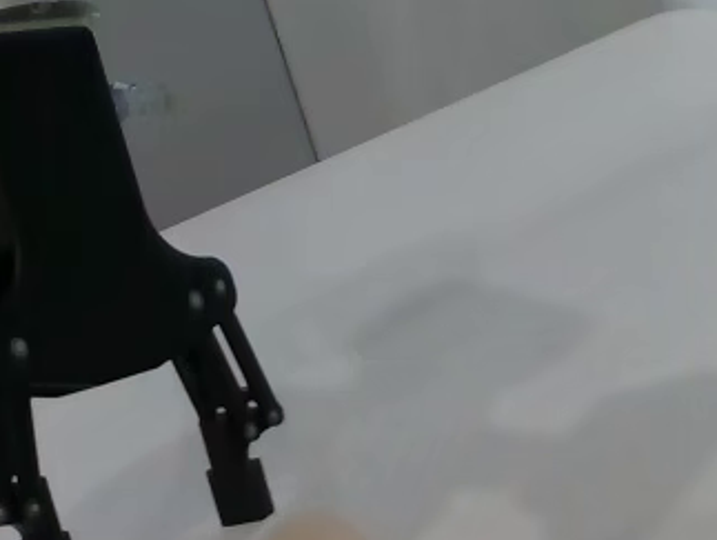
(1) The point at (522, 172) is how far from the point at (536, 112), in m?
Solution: 0.085 metres.
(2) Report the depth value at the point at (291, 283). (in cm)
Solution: 67.3 centimetres.
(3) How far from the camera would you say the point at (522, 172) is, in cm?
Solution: 71.6 centimetres.
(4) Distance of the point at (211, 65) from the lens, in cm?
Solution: 204.4 centimetres.
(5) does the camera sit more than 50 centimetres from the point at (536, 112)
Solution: Yes.
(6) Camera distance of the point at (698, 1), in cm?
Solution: 84.7 centimetres.
